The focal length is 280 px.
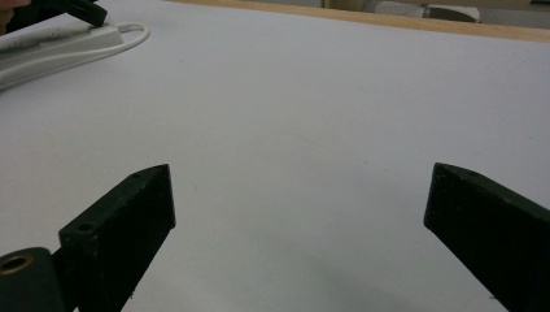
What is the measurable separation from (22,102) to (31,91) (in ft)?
0.074

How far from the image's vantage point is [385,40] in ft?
1.049

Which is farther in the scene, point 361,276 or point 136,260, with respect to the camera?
point 361,276

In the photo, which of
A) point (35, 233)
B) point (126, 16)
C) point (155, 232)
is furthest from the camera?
point (126, 16)

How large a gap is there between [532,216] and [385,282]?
8.9cm

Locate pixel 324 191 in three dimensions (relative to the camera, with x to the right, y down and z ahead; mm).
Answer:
(32, 23, 178)

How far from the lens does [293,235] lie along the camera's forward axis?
0.158 metres

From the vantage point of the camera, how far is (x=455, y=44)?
0.981 feet

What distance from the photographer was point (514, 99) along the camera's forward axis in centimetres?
22.5

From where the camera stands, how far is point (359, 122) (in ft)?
0.732

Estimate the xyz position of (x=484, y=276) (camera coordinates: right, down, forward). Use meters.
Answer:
(0.056, 0.032, 0.074)

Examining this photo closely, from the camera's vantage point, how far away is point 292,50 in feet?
1.066

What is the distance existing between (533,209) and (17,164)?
312mm

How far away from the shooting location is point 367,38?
0.330 meters

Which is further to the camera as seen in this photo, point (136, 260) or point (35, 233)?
point (35, 233)

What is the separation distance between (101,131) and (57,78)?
153 mm

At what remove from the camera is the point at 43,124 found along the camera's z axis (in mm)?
265
